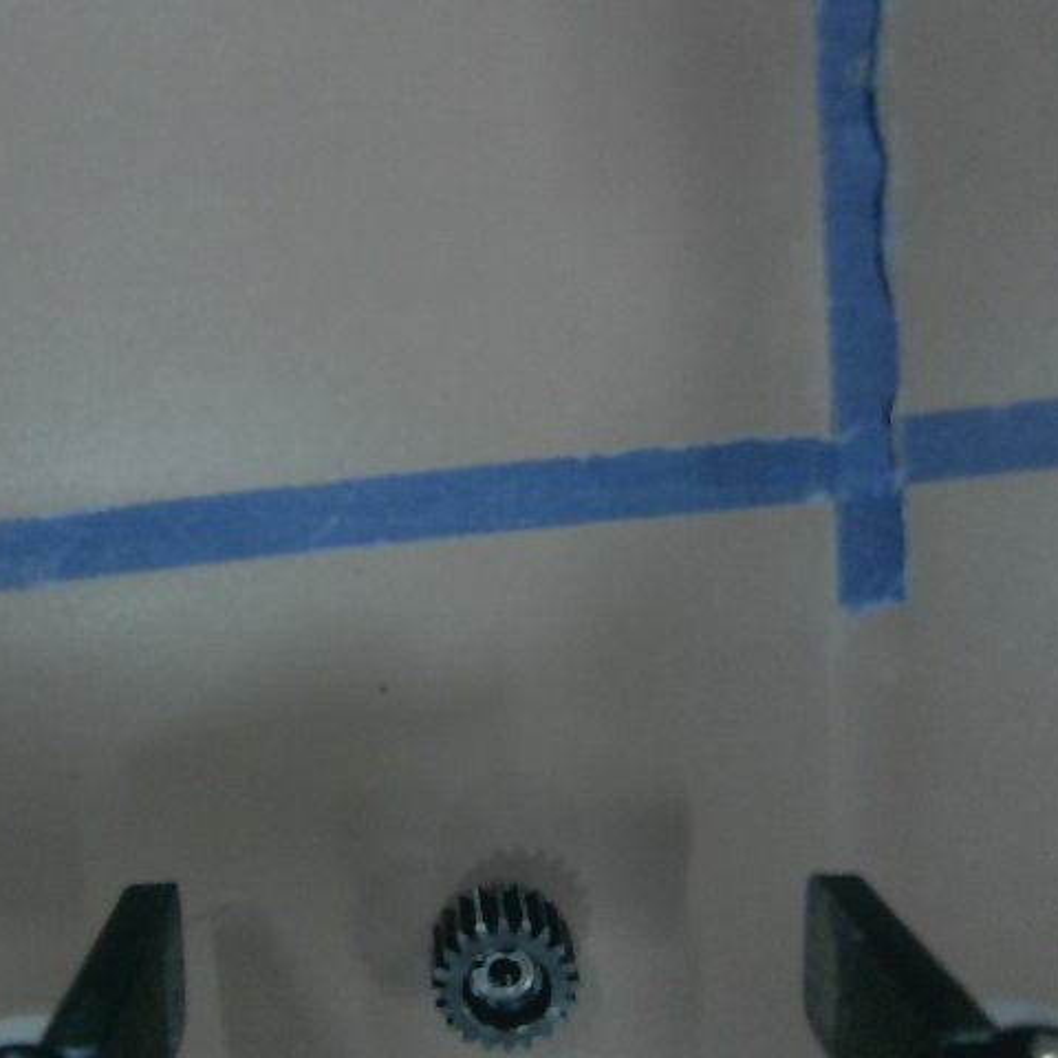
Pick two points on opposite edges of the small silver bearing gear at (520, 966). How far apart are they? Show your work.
Actual size ≈ 2.0 cm
Edge pixels: (433, 966), (574, 966)
Apparent size = 574 - 433 = 141 px
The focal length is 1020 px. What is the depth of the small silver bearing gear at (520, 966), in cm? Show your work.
Distance = focal length · actual size / apparent size = 1020 · 2.0 / 141 = 14.5 cm
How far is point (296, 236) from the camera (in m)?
0.13
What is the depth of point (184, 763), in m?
0.15
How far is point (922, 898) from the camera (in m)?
0.15
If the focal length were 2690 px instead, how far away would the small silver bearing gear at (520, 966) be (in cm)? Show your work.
Distance = focal length · actual size / apparent size = 2690 · 2.0 / 141 = 38.2 cm
